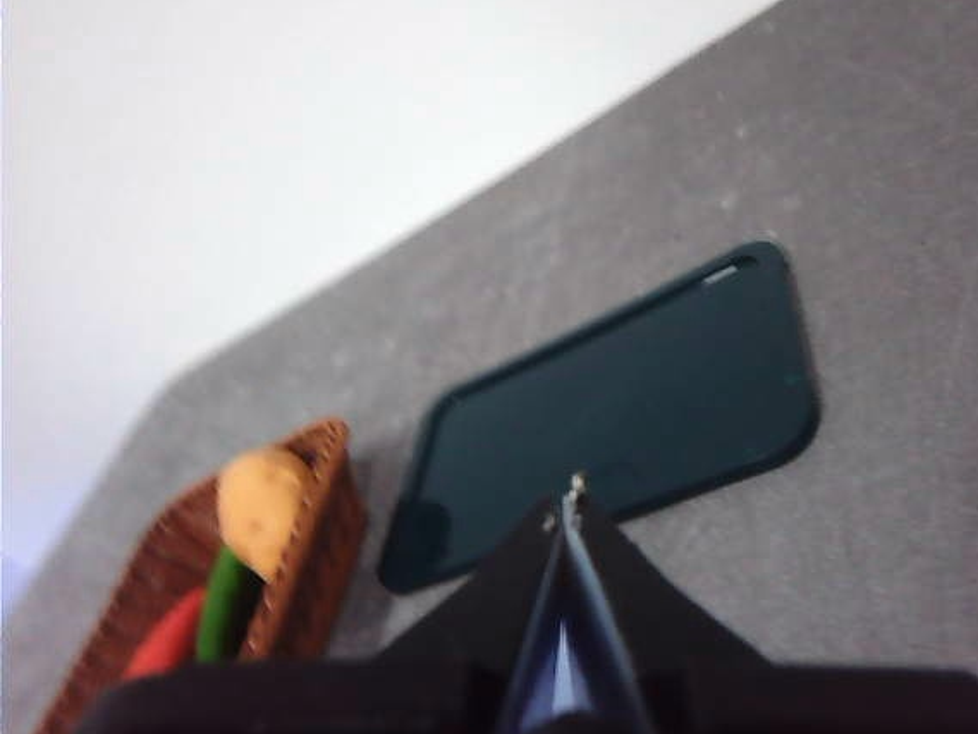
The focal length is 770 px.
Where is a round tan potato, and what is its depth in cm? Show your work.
Location: (262, 487)
Edge pixels: (236, 554), (276, 448)
Size in the image = √((276 − 236)² + (554 − 448)²) = 113 px
Physical size ≈ 7.1 cm
Depth = focal length × physical size ÷ size in the image = 770 × 7.1 ÷ 113 = 48.4 cm
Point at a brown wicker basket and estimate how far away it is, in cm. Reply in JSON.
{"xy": [169, 564], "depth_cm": 54.3}
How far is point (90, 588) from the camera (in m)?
0.77
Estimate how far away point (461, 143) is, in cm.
82.3
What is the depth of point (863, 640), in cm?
27.4
